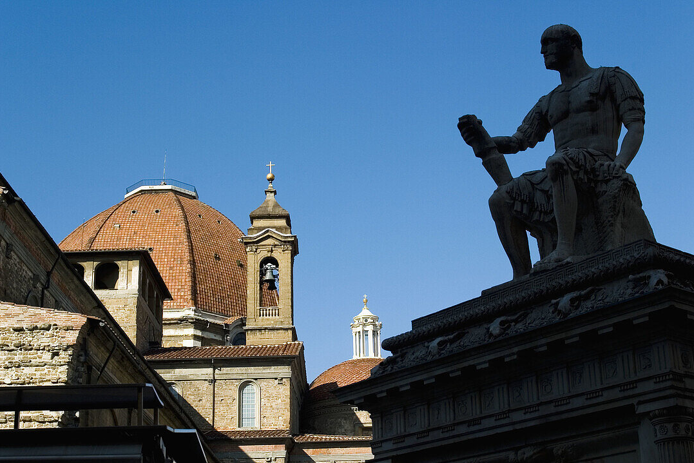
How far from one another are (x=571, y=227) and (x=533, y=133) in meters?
1.75

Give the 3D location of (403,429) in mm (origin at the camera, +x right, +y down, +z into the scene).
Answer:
(618, 2154, 10977)

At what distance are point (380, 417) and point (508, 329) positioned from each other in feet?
6.85

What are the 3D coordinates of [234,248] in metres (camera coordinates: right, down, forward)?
(-8.28, 1.26, 74.32)

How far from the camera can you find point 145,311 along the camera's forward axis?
52855 millimetres

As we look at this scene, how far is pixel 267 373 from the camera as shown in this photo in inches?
1963

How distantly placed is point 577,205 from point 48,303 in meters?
24.5

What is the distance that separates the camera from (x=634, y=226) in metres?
10.6

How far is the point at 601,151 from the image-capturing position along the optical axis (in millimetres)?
11020

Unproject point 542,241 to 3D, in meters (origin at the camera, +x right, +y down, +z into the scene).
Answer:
(2.22, 0.11, 11.47)

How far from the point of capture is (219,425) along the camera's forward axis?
48821mm

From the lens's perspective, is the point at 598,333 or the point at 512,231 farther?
the point at 512,231

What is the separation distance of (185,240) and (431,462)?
61.7 m

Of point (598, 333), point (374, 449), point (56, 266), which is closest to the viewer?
point (598, 333)

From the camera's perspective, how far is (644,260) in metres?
9.06

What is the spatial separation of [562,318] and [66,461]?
6.66 m

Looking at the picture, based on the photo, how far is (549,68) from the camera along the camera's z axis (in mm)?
11685

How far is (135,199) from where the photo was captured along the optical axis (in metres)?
76.6

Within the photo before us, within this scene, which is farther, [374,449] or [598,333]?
[374,449]

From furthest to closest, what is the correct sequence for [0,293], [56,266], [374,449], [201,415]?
[201,415] > [56,266] > [0,293] > [374,449]

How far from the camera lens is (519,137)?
12029 mm

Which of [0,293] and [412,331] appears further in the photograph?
[0,293]

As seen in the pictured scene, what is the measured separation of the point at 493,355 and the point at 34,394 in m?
7.24
